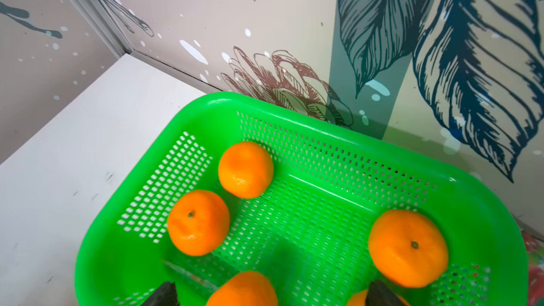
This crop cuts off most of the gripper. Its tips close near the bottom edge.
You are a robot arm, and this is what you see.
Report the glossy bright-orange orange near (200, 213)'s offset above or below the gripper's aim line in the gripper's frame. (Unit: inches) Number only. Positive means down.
3.7
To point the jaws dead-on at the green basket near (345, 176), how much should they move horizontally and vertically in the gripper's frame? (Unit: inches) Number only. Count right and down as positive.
3.6, 2.6
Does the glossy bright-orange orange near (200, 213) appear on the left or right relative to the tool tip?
left
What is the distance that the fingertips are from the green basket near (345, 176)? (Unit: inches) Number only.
8.8
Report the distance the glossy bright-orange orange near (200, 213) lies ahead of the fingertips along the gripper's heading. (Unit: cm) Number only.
16.1
